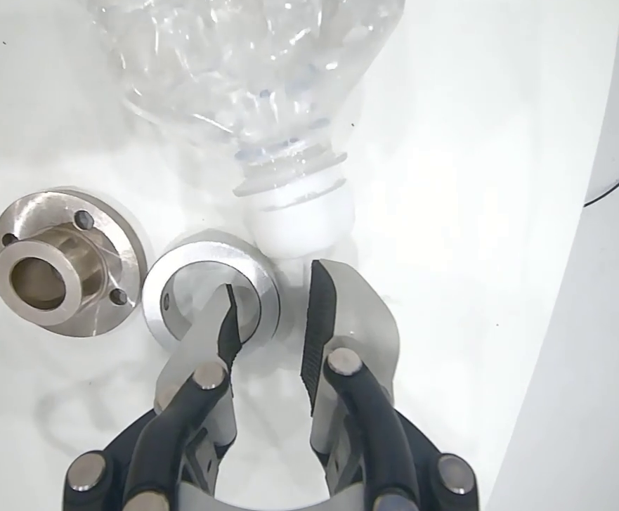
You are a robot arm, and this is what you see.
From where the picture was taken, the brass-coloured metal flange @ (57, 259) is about 10.9 centimeters away.
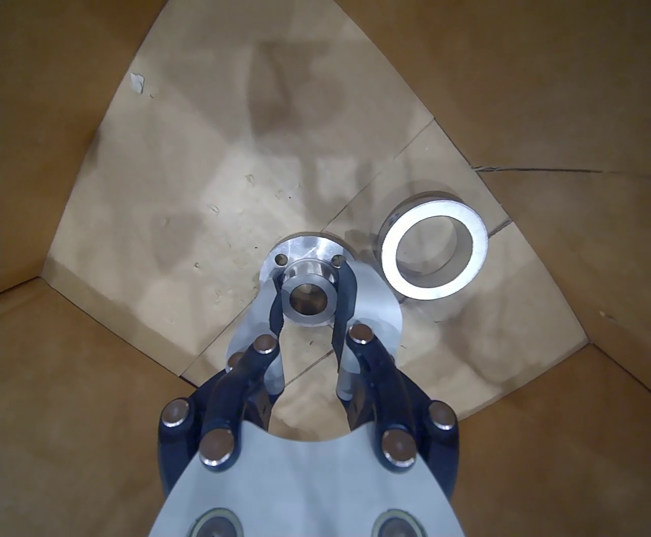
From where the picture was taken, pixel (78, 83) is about 9.0 centimeters away.
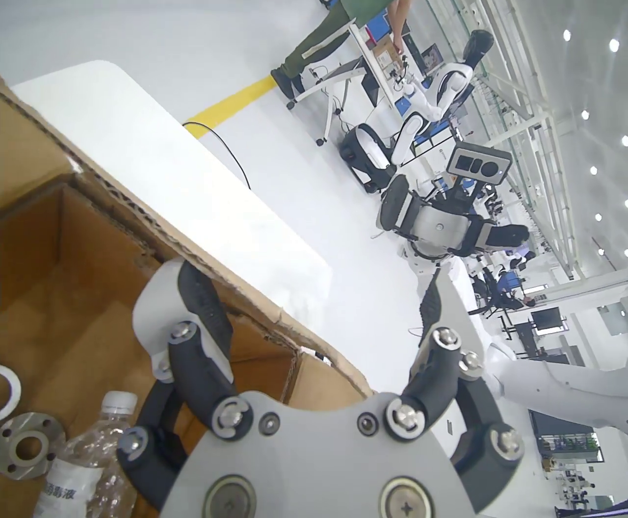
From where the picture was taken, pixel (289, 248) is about 52.9 centimeters away.
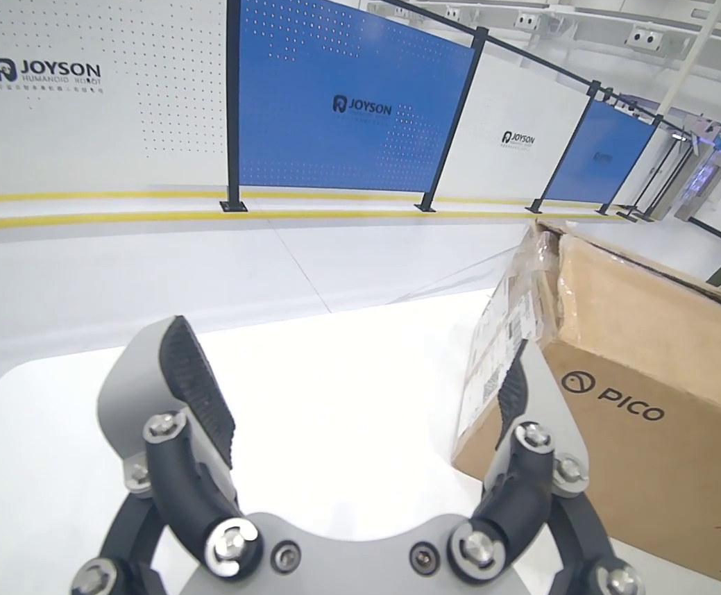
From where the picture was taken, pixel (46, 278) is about 121.1 centimeters away.
